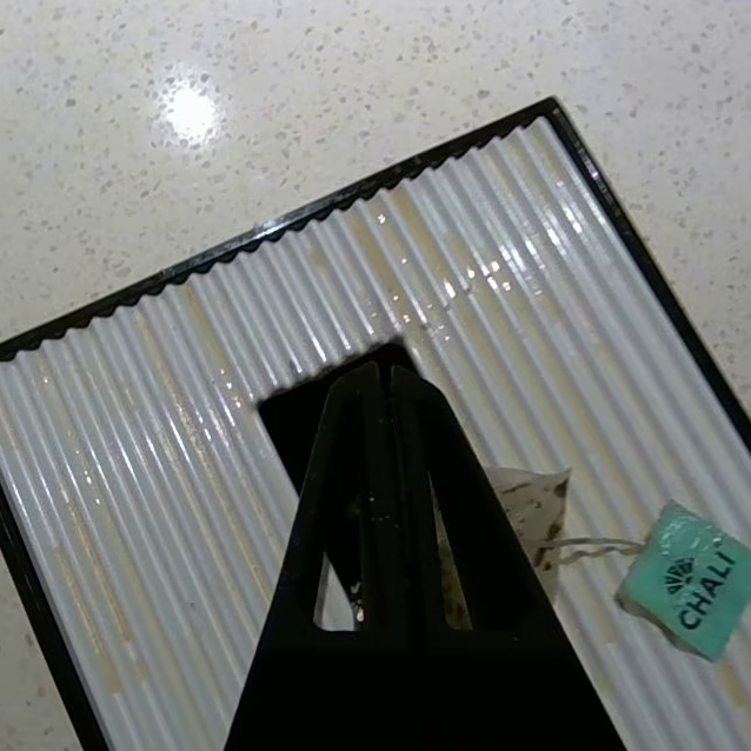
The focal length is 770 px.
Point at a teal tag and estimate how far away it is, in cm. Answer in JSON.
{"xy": [693, 579], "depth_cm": 13.1}
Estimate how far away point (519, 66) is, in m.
0.317
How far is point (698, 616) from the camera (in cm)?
12.9
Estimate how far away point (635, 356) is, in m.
0.141
